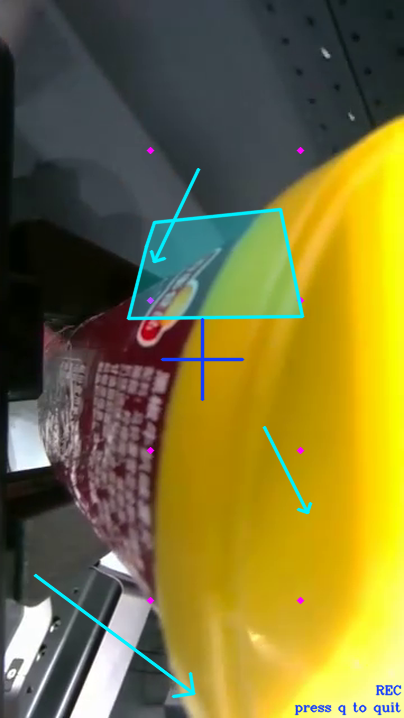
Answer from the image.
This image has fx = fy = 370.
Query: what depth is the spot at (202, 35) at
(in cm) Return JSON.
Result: {"result_cm": 23.4}
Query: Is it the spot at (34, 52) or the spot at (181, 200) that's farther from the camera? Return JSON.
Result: {"result": "spot at (181, 200)"}
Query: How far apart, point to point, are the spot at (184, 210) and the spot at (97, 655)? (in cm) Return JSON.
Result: {"result_cm": 40.4}
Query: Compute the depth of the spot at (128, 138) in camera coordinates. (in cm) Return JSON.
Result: {"result_cm": 21.7}
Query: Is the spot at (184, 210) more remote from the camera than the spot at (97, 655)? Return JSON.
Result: {"result": false}
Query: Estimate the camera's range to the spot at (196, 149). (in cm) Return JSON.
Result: {"result_cm": 24.6}
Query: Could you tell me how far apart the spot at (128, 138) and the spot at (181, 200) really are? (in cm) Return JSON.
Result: {"result_cm": 4.9}
